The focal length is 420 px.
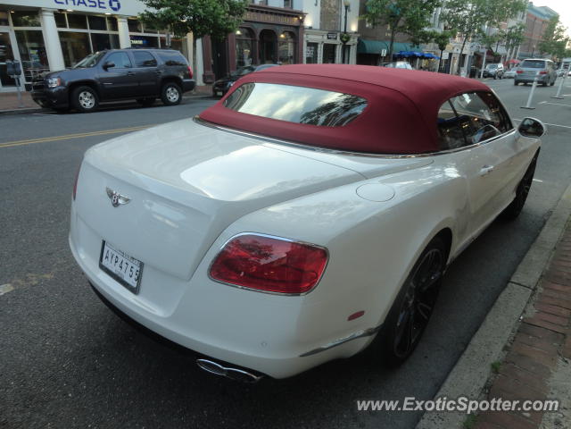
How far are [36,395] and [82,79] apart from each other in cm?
1225

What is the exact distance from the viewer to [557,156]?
311 inches

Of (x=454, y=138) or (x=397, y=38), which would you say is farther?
(x=397, y=38)

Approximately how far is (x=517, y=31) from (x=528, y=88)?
3048cm

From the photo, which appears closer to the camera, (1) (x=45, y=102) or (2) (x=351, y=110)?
(2) (x=351, y=110)

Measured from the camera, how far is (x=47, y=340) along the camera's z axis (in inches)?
98.2

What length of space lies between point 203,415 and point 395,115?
76.2 inches

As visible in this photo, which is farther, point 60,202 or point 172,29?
point 172,29

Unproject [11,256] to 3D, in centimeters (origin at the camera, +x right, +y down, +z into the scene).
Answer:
(-229, 35, 346)

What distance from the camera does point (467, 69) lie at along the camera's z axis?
55.3 metres

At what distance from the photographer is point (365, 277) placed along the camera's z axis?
5.84 ft

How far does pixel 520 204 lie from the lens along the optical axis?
4.63 m

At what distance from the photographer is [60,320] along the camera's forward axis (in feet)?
8.80

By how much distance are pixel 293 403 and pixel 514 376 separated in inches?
48.8

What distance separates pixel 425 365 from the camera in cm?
245

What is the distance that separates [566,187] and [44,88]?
12971 millimetres

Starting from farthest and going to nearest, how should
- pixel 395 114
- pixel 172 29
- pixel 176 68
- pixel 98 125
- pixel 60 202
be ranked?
pixel 172 29 → pixel 176 68 → pixel 98 125 → pixel 60 202 → pixel 395 114

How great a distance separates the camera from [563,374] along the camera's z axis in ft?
7.62

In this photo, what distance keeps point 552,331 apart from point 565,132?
10.1 metres

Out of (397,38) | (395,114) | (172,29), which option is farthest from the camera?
(397,38)

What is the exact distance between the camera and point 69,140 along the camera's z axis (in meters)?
7.93

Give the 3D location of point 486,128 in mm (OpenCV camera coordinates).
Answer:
(1611, -689, 3322)

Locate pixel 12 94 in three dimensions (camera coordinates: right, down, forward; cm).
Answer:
(-1132, -497, 1719)
